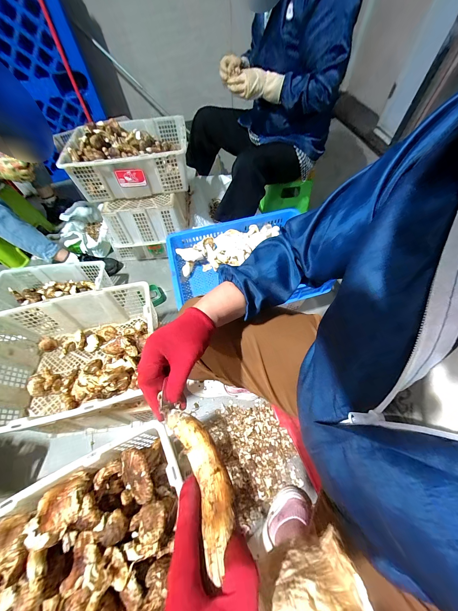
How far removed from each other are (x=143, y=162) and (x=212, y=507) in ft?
3.29

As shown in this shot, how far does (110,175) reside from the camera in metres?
0.85

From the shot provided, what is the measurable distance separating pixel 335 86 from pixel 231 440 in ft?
4.04

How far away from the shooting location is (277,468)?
0.70m

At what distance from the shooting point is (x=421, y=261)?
0.475 feet

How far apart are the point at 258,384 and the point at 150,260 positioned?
1.01 metres

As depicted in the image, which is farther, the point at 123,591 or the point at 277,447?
the point at 277,447

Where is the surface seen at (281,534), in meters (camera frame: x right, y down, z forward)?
(0.126, 0.548, 0.521)

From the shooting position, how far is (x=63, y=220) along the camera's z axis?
1.40 metres

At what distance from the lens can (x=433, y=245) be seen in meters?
0.14

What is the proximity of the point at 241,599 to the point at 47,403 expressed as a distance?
799mm

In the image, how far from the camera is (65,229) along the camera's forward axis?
49.15 inches

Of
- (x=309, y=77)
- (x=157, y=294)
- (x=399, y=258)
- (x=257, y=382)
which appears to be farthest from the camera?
(x=157, y=294)

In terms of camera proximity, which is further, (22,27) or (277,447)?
(22,27)

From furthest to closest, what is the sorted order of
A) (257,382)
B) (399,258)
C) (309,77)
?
(309,77) → (257,382) → (399,258)

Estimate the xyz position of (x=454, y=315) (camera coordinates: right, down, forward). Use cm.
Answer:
(11.7, 0.5, 11.3)

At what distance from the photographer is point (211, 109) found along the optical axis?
1.08 m

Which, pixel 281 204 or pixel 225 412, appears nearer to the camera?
pixel 225 412

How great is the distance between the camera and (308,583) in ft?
0.56

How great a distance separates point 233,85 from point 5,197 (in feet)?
4.16

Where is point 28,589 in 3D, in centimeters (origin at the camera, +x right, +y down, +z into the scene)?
(-35.7, 50.4, 38.8)

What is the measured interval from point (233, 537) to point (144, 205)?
103.1 cm

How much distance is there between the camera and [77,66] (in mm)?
1185
